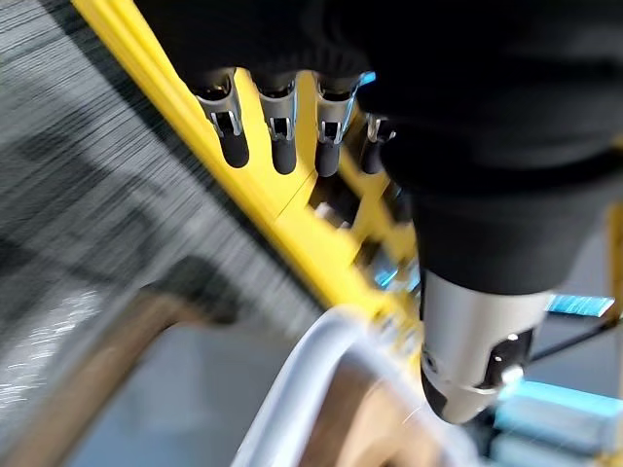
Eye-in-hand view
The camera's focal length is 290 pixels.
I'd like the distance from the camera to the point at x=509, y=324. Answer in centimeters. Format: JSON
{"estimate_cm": 7.0}

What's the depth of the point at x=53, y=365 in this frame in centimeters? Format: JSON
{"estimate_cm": 40.9}

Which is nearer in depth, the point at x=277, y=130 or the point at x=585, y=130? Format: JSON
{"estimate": "point at x=585, y=130"}

